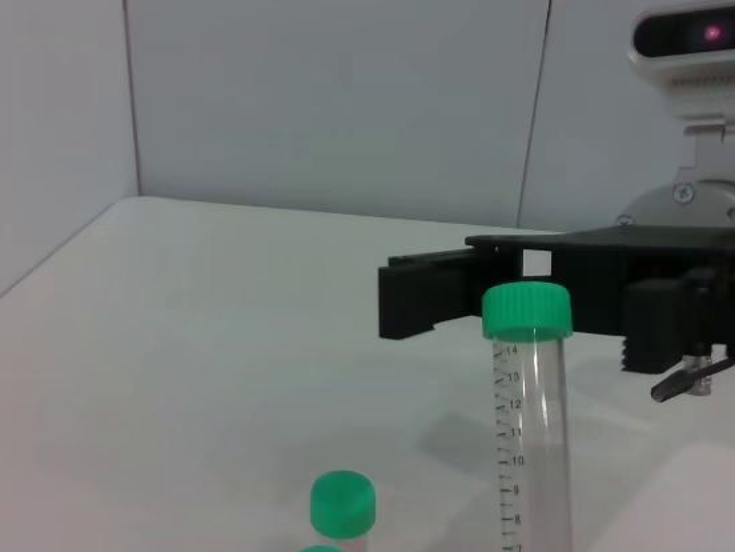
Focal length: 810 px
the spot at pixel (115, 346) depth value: 54.6 cm
